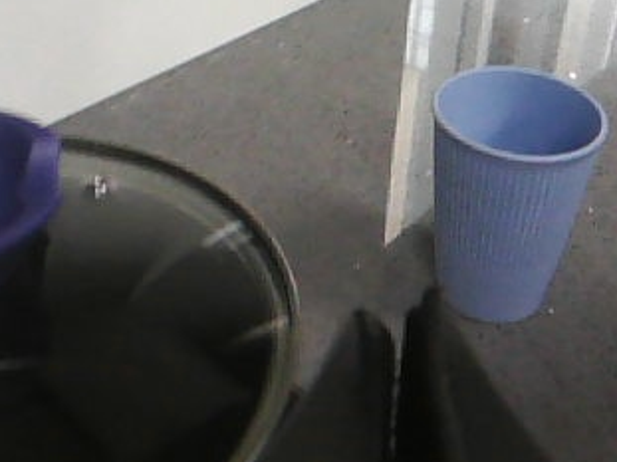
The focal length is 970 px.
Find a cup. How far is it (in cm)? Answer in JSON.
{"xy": [552, 127], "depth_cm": 48.4}
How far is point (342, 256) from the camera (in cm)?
51.7
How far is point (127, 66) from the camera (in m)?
0.629
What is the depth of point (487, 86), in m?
0.482
